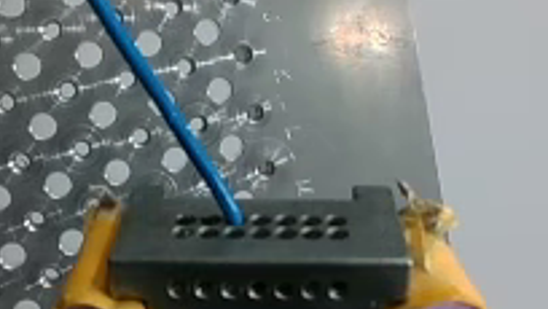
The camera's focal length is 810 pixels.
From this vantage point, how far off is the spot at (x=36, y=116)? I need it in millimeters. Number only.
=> 268
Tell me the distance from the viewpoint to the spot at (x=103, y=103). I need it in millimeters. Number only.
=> 273
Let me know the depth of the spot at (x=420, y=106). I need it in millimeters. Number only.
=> 315
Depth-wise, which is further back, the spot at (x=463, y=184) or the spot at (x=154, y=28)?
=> spot at (x=463, y=184)
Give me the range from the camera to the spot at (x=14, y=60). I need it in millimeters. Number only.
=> 265
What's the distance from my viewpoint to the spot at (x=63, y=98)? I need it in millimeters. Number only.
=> 270
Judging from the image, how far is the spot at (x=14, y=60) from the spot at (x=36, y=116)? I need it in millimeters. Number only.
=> 19
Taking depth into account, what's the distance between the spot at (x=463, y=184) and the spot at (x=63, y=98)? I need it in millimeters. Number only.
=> 163
